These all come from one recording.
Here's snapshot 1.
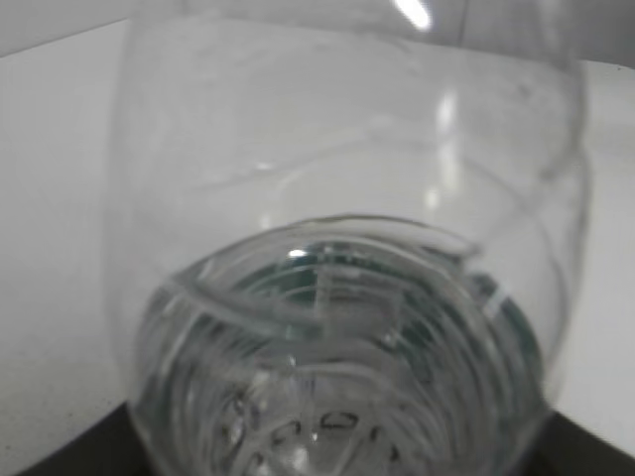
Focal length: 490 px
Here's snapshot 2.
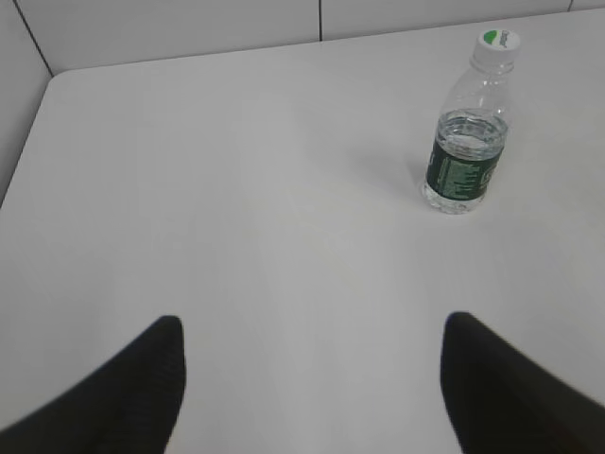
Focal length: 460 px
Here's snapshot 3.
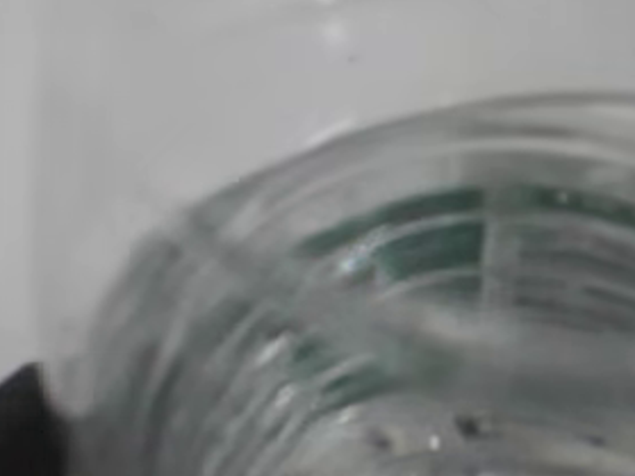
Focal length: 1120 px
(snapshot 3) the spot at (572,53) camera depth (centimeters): 25.0
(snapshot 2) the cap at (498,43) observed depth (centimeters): 35.8
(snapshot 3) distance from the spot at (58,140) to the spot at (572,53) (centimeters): 11.5
